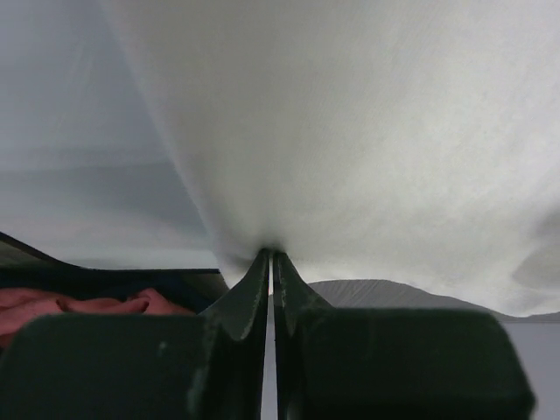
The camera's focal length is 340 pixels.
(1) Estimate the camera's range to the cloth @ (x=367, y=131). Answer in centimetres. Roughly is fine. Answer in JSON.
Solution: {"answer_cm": 8}
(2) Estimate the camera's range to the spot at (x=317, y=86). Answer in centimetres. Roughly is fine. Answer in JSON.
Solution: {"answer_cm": 7}
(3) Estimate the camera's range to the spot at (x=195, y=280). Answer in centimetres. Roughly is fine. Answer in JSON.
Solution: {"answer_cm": 21}
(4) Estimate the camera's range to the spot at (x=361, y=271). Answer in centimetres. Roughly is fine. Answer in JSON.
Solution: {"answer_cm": 17}
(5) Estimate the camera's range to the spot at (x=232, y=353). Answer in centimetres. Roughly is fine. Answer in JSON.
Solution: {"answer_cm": 4}
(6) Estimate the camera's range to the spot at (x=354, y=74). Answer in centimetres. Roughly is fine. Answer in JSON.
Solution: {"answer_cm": 7}
